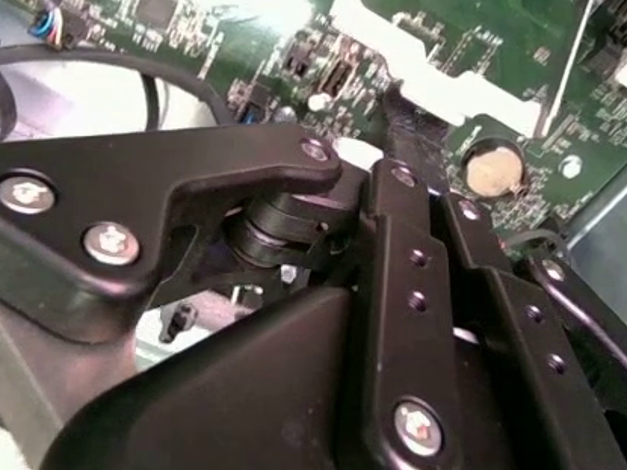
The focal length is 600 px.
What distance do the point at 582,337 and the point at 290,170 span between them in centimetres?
6.0

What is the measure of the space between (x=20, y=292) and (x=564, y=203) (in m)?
0.19

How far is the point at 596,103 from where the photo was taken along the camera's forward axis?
0.19 meters

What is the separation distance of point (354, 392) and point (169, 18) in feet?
0.50

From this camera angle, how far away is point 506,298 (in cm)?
9.5

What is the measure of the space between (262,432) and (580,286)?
79 millimetres

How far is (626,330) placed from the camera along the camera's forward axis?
0.11 meters

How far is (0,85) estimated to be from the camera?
0.19 metres

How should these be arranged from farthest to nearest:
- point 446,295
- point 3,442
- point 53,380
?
point 3,442, point 446,295, point 53,380

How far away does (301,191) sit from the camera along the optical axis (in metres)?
0.11

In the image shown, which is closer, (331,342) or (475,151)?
(331,342)

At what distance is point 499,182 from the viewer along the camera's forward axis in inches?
8.02

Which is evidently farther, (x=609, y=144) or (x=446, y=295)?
(x=609, y=144)

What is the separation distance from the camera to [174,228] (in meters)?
0.10

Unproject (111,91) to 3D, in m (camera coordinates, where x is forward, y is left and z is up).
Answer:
(0.216, 0.073, 0.052)

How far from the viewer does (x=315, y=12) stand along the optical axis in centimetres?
17.9

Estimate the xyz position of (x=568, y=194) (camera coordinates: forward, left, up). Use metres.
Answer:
(0.211, -0.092, 0.015)

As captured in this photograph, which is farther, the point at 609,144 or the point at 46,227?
the point at 609,144

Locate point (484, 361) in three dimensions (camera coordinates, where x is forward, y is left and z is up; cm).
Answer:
(9.1, -2.6, -1.9)

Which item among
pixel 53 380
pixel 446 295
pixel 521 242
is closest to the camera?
pixel 53 380

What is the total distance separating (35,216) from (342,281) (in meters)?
0.05

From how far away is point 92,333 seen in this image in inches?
2.82

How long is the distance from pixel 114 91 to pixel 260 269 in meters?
0.14
